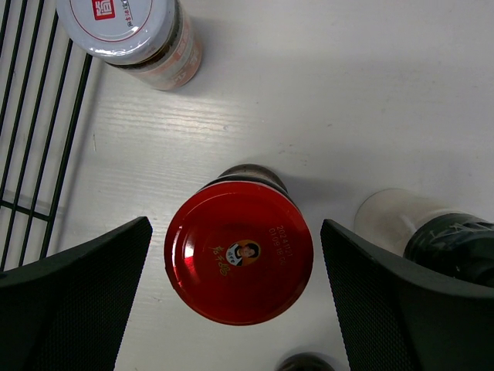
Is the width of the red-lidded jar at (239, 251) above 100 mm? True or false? False.
